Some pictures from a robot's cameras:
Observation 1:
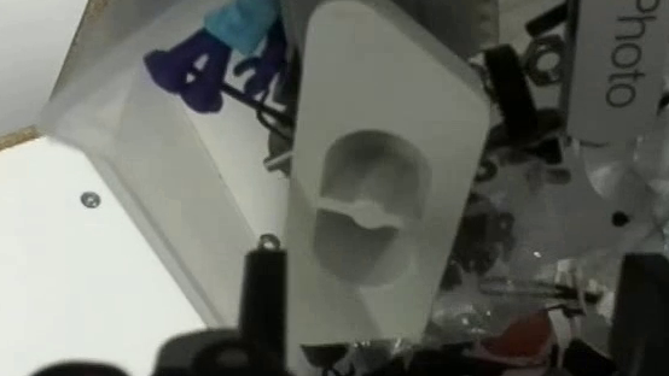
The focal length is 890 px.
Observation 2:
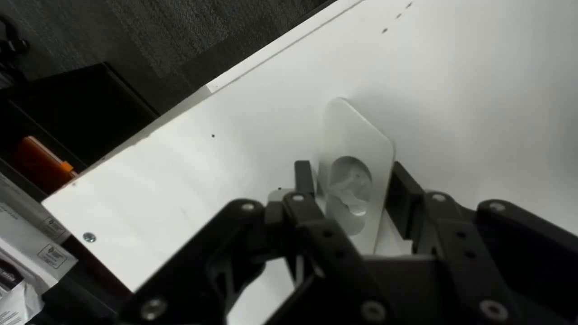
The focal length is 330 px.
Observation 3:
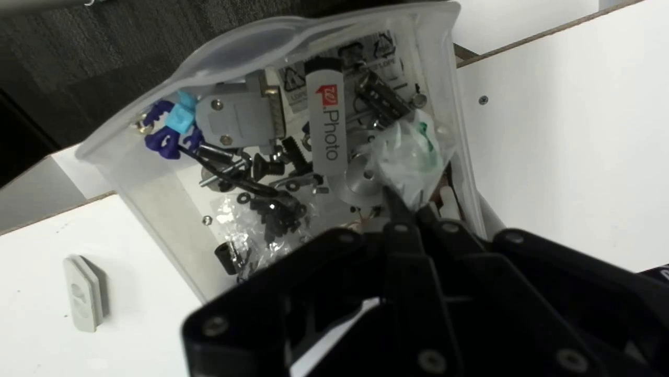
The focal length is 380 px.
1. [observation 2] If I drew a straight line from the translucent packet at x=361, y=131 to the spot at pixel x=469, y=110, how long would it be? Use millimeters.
50
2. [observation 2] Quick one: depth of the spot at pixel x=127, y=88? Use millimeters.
926
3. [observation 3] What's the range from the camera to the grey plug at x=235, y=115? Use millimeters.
175
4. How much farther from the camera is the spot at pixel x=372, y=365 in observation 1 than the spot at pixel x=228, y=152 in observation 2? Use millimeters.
45
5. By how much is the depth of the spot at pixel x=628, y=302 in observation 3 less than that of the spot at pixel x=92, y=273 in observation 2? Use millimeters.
1057
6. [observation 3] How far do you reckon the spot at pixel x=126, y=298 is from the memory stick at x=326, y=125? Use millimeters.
335
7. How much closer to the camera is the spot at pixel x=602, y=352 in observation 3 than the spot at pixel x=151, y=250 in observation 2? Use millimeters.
125
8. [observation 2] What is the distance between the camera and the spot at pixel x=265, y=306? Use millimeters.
215
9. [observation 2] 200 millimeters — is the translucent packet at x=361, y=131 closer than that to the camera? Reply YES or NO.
YES
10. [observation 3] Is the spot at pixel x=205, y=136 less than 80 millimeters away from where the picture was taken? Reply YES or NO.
NO
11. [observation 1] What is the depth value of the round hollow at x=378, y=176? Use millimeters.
185
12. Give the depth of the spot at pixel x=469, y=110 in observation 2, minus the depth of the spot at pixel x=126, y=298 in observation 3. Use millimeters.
-240
